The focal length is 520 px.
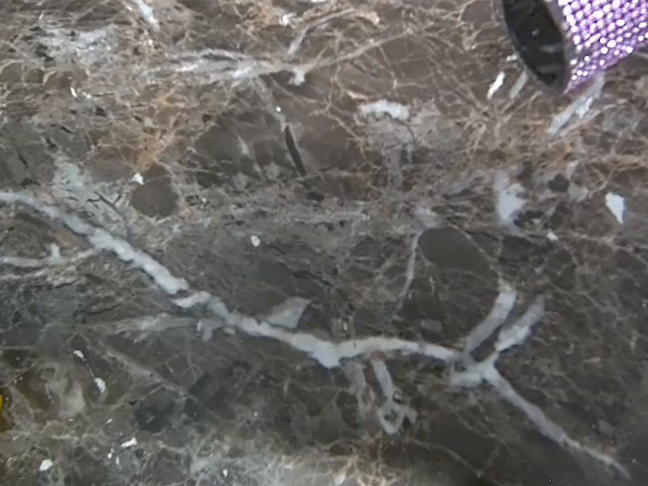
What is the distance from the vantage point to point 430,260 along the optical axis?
161 mm

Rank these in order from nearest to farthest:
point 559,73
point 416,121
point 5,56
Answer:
point 559,73, point 416,121, point 5,56

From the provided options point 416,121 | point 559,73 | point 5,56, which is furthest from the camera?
point 5,56

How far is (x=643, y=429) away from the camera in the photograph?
0.14 metres

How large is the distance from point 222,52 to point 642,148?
0.14 meters

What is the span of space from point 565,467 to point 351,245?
0.09m

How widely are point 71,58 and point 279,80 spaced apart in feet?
0.25

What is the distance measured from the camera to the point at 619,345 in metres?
0.15

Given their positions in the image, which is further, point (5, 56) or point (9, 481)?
point (5, 56)

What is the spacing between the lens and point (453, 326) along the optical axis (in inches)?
6.17

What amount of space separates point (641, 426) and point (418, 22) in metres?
0.13

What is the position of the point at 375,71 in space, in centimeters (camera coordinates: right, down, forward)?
(1.7, -5.2, 17.2)

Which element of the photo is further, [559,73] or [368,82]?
[368,82]

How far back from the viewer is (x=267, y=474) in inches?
6.26

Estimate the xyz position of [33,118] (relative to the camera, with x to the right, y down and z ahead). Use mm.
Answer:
(-104, -41, 189)

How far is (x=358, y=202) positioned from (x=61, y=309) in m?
0.10

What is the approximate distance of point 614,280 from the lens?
15.2cm

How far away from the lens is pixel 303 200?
17.0 cm

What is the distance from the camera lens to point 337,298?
0.16 metres

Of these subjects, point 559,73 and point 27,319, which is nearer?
point 559,73

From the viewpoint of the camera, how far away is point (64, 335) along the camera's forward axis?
0.576ft

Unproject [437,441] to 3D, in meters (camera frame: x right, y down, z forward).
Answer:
(0.033, 0.055, 0.153)

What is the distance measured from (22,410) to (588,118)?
202 millimetres
